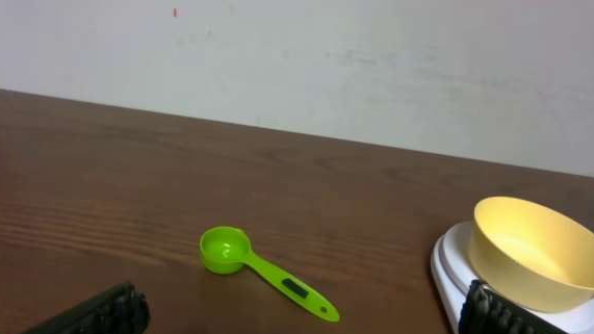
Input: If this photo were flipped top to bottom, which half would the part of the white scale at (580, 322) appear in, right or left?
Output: Right.
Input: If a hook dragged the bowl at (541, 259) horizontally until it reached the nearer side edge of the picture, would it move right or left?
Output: Right.
